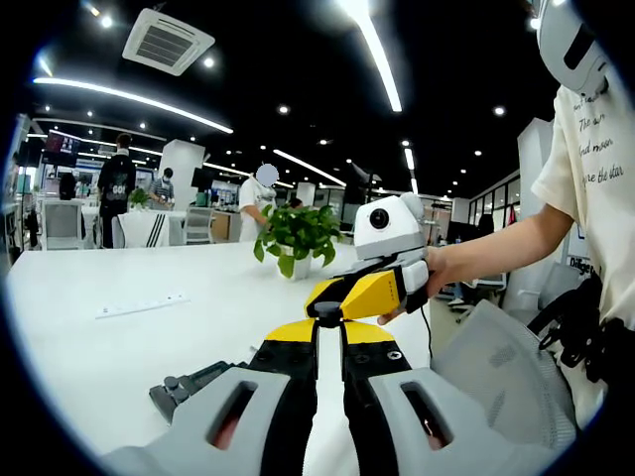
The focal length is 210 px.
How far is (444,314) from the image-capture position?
2032mm

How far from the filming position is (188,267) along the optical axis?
0.676 metres

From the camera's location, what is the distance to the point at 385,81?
6.932ft

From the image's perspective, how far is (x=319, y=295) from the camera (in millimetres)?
136

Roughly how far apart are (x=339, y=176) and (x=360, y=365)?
17.382ft

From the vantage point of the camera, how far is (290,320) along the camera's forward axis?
46.9cm

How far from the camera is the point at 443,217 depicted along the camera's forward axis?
5.017m

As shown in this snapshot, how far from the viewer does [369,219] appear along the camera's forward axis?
0.228m

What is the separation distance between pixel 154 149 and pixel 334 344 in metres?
6.365

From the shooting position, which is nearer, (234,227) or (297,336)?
(297,336)

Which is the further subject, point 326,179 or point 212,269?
point 326,179

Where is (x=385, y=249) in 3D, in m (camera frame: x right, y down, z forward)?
(0.064, 0.020, 0.218)

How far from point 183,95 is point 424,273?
4286 mm

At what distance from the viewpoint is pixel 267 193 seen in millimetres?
1700

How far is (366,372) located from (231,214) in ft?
16.344

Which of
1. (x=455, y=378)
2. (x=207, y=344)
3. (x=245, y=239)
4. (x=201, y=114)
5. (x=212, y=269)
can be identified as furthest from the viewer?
(x=201, y=114)

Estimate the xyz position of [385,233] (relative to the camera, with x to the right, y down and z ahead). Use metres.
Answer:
(0.064, 0.003, 0.218)

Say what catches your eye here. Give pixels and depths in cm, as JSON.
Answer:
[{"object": "stopper", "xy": [327, 315], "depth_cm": 10.7}, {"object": "vise", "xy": [190, 385], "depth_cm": 16.0}]
